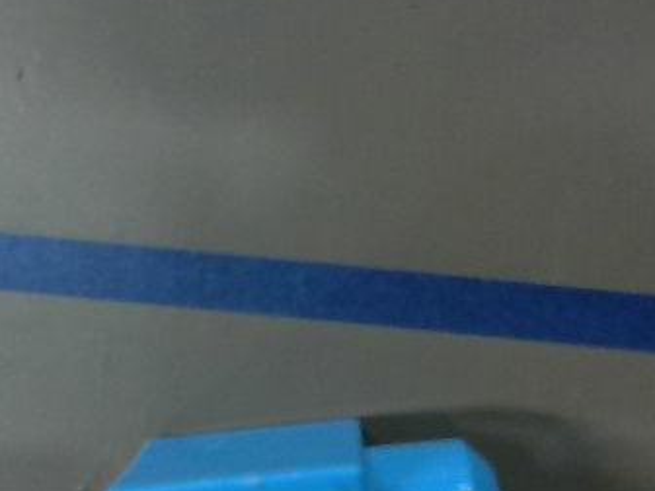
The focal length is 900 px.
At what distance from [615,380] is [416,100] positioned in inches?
2.37

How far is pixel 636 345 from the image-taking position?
6.19 inches

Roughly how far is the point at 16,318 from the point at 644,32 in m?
0.119

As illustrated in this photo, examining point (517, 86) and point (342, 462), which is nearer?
point (342, 462)

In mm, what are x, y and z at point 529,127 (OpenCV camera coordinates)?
(35, -20, 156)

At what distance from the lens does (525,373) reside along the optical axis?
15.8 cm

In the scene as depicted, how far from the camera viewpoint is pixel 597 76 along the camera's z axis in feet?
0.511

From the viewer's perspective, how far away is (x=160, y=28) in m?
0.157

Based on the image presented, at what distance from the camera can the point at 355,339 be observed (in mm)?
158

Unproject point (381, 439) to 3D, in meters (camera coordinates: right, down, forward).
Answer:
(0.010, 0.034, 0.159)

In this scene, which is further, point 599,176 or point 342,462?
point 599,176

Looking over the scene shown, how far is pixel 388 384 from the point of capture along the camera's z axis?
0.158m

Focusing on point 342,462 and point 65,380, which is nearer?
point 342,462

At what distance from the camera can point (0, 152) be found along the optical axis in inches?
6.23

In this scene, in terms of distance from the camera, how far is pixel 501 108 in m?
0.156

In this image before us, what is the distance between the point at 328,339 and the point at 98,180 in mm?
49

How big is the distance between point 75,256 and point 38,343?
0.017 meters

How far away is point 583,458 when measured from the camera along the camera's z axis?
0.519 ft

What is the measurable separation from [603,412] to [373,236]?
51mm

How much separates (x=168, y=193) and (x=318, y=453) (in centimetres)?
5.3

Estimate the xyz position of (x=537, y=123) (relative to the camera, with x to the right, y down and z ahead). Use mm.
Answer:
(36, -21, 156)
